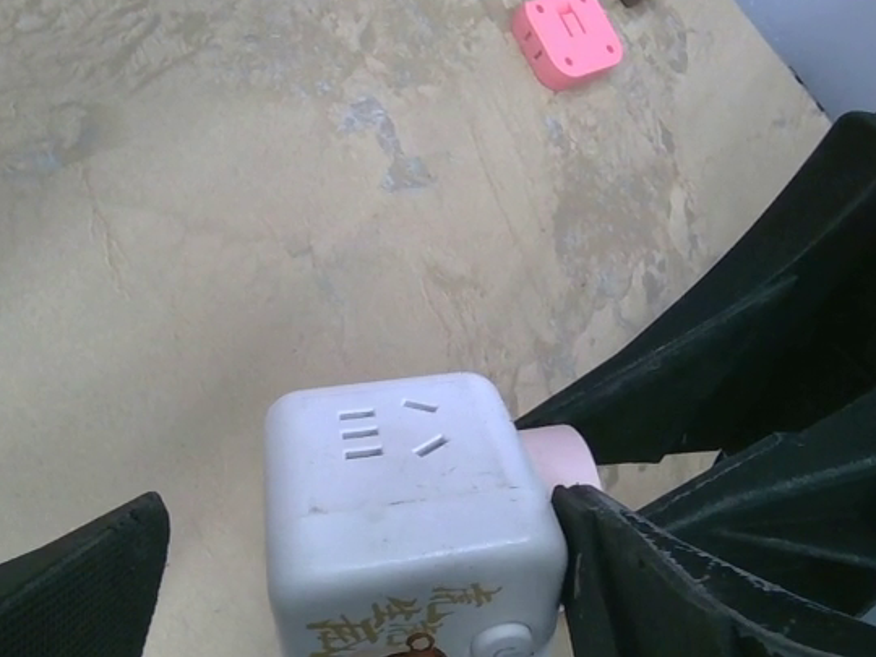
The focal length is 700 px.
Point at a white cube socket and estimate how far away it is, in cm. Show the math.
Position in the image: (417, 549)
Edge pixels: (268, 568), (559, 534)
Size in pixels = √((559 - 268)² + (568 - 534)²) = 293 px
True size ≈ 5.3 cm
Depth = focal length × true size / size in pixels = 700 × 5.3 / 293 = 12.7 cm
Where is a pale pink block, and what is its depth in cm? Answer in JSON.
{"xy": [560, 25], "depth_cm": 41.9}
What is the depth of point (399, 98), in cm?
37.3
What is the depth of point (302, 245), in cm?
32.8
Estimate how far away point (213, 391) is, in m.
0.295
